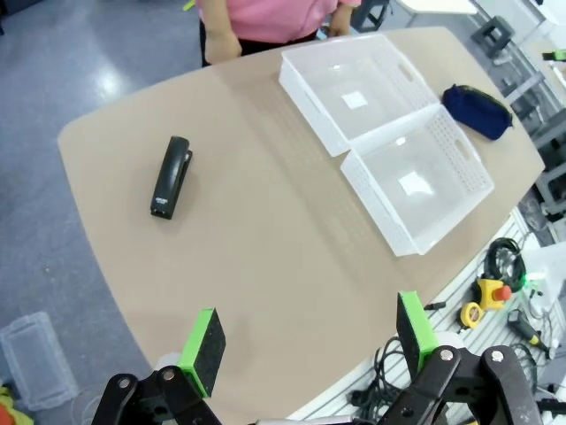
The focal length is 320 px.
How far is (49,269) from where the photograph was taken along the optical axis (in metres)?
1.138

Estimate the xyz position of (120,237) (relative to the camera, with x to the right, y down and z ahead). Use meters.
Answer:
(-0.246, 0.031, 0.439)

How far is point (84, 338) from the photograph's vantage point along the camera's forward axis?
3.594 feet

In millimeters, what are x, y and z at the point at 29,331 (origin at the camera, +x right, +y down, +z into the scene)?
(-1115, 500, 1019)

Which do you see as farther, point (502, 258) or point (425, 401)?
point (502, 258)

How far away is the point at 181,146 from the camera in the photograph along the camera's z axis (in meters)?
0.447

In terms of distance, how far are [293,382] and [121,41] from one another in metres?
2.040

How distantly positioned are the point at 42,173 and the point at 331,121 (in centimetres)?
146.2

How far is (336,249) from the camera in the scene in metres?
0.526

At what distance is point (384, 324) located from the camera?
0.505 metres

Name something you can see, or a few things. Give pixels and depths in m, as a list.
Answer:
- stapler [170, 175]: 0.437 m

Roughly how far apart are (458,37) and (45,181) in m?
3.560

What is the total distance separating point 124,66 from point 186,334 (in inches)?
67.36

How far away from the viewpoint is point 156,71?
5.201ft

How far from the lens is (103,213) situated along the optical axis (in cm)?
44.1

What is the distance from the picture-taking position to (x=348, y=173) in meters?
0.556

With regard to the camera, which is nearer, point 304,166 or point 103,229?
point 103,229

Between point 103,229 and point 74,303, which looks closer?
point 103,229
